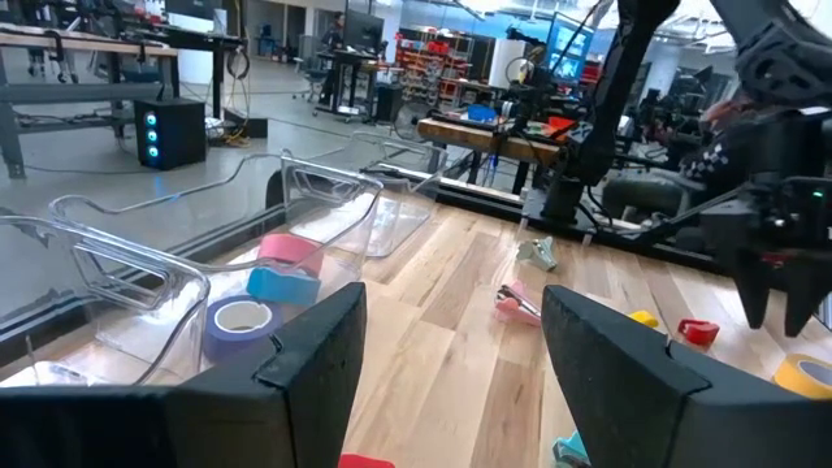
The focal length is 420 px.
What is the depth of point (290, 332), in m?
0.077
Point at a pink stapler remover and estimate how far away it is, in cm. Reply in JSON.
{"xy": [515, 307], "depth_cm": 46.1}
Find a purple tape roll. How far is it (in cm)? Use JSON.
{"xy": [243, 319], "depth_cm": 33.4}
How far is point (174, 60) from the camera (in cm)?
356.8
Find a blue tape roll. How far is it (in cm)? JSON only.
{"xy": [276, 286], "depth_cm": 36.3}
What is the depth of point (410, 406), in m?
0.317
